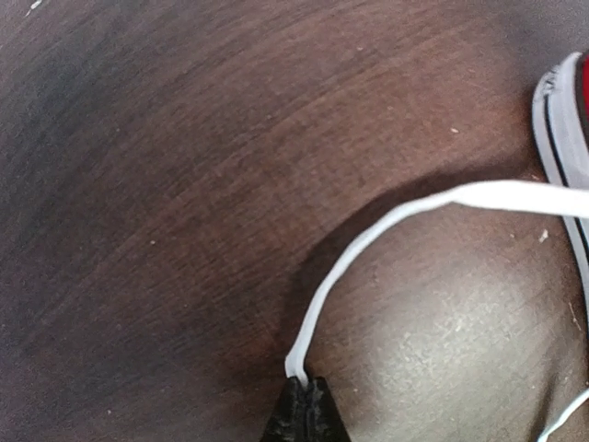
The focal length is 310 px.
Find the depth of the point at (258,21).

Roughly 96 mm.

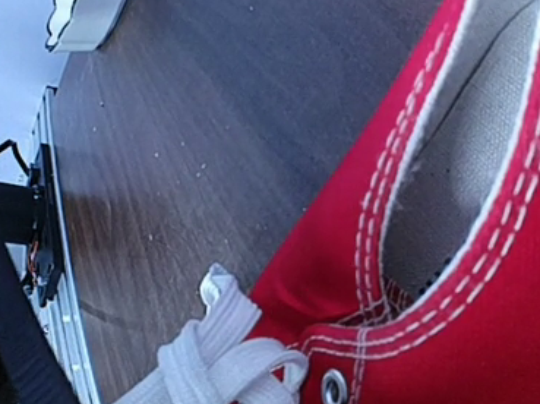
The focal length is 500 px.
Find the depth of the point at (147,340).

Roughly 266 mm.

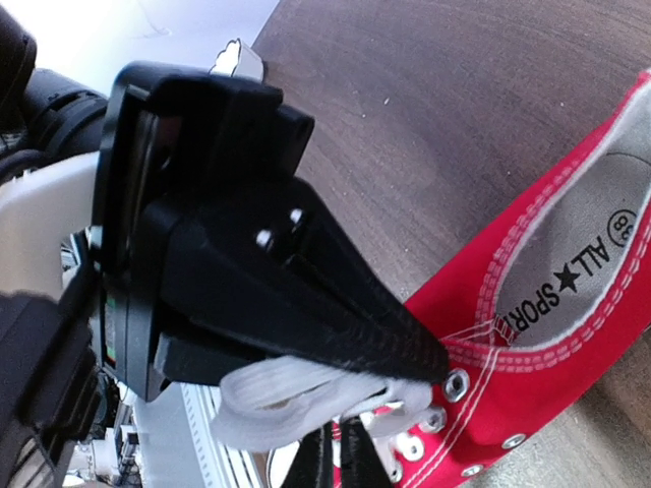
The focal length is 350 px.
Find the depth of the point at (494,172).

Roughly 153 mm.

